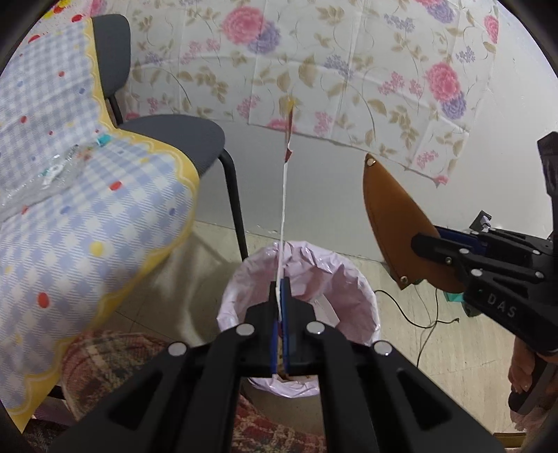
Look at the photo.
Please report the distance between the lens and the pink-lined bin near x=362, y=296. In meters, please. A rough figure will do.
approx. 0.37 m

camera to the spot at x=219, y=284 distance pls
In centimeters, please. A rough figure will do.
approx. 65 cm

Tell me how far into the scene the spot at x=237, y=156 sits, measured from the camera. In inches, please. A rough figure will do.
approx. 23 in

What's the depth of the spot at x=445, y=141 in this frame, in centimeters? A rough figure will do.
approx. 42 cm

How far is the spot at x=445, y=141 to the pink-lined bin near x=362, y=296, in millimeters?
approx. 480 mm

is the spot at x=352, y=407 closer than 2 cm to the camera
no

